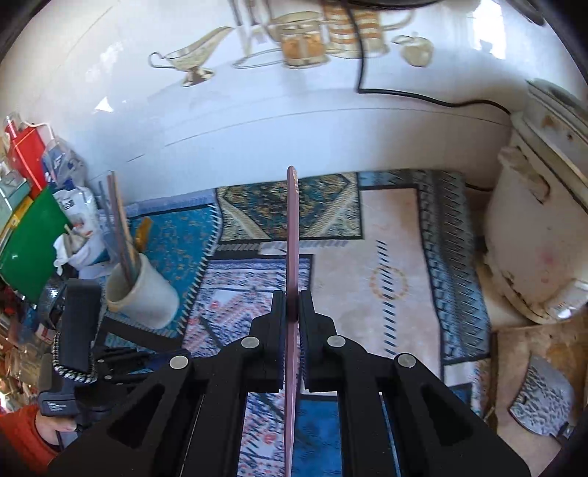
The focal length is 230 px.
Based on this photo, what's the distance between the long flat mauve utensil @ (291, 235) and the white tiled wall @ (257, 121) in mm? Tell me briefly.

Around 232 millimetres.

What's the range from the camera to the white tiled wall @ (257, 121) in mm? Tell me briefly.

283 millimetres or so.

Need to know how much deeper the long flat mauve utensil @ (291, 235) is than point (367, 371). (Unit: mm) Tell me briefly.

Looks like 67 millimetres.

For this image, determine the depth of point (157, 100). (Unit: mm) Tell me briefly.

254 millimetres or so.

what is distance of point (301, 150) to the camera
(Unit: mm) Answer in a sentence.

It's roughly 313 millimetres from the lens.

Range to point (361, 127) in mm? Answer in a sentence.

I'd estimate 268 millimetres.

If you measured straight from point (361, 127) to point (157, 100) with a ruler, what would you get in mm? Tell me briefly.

Just about 307 millimetres.

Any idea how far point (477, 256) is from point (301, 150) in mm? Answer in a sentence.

They're about 311 millimetres apart.

